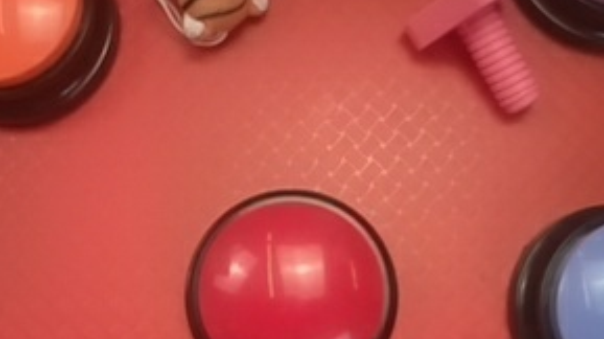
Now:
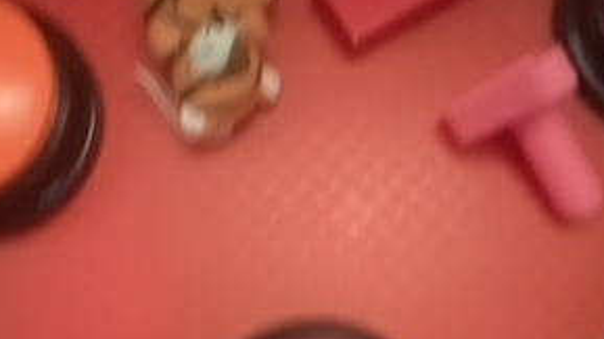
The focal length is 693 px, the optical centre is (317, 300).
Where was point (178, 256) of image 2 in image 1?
[180, 143]
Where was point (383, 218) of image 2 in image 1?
[353, 114]
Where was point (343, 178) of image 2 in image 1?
[320, 80]
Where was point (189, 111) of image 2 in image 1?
[189, 21]
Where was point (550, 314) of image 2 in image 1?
[495, 197]
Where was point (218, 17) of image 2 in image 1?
out of view
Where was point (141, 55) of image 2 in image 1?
out of view
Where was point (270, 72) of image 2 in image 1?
out of view
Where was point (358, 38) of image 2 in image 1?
out of view
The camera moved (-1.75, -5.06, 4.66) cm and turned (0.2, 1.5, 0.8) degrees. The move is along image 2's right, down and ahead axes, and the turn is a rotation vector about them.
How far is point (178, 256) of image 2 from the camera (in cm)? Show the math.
Same point in image 1: (180, 143)
Lens distortion: small
Corrected for the turn = (180, 143) rotated by (-0.2, -1.5, -0.8) degrees = (159, 147)
Disparity in y = 147 - 256 = -109 px
Pixels from centre = 147 - 300 = -153 px
Depth = (focal length × move down - pixels from centre × move ahead) / disparity = (693 × (-5.06) - (-153) × 4.66) / (-109) = (-3506.58 - (-712.98)) / (-109) = -2793.6 / (-109) = 25.6 cm
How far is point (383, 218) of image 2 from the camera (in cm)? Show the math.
Same point in image 1: (353, 114)
Lens distortion: small
Corrected for the turn = (353, 114) rotated by (-0.2, -1.5, -0.8) degrees = (332, 116)
Disparity in y = 116 - 218 = -102 px
Pixels from centre = 116 - 300 = -184 px
Depth = (focal length × move down - pixels from centre × move ahead) / disparity = (693 × (-5.06) - (-184) × 4.66) / (-102) = (-3506.58 - (-857.44)) / (-102) = -2649.14 / (-102) = 26.0 cm
